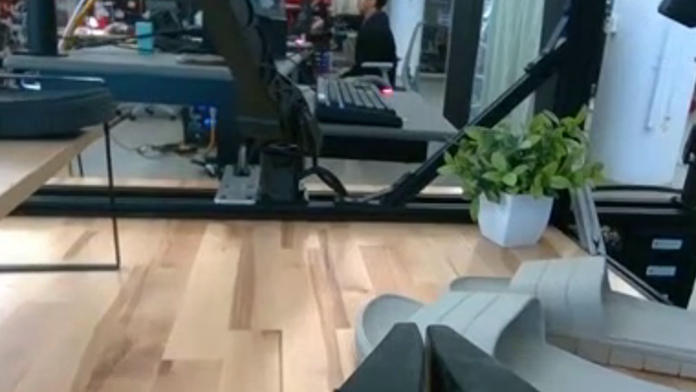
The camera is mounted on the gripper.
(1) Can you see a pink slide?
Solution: No
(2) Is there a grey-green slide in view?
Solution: Yes
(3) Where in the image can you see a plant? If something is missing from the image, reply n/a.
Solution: column 521, row 176
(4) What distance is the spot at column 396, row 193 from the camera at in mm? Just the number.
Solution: 761
